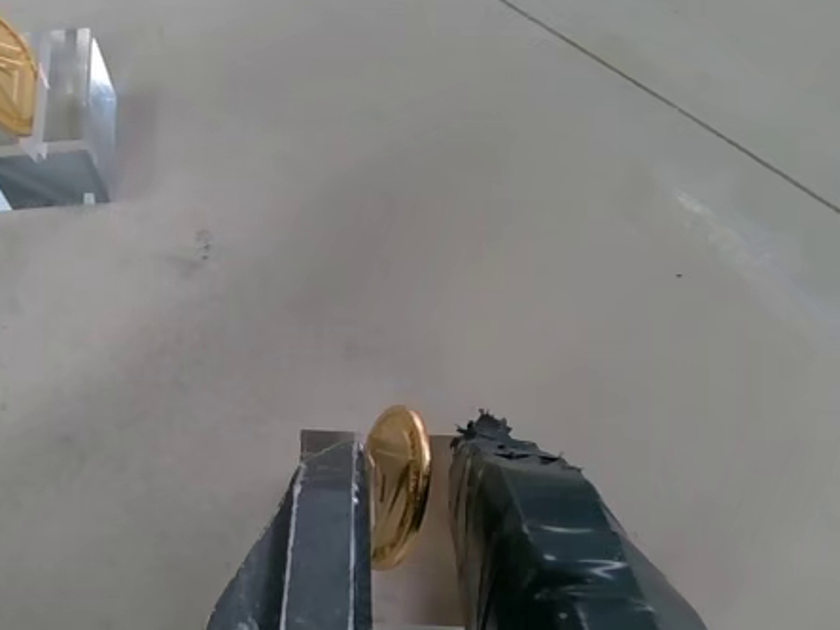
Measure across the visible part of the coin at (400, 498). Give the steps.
True span ≈ 2.1 cm
Opposite edges: (396, 405), (404, 558)
Apparent span = √((404 − 396)² + (558 − 405)²) = 153 px
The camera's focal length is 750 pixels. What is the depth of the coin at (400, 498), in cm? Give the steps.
Depth = focal length × true span ÷ apparent span = 750 × 2.1 ÷ 153 = 10.3 cm
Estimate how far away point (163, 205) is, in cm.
16.7
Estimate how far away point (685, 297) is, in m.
0.156
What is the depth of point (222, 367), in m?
0.148
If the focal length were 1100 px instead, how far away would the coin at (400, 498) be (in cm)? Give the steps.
Depth = focal length × true span ÷ apparent span = 1100 × 2.1 ÷ 153 = 15.1 cm
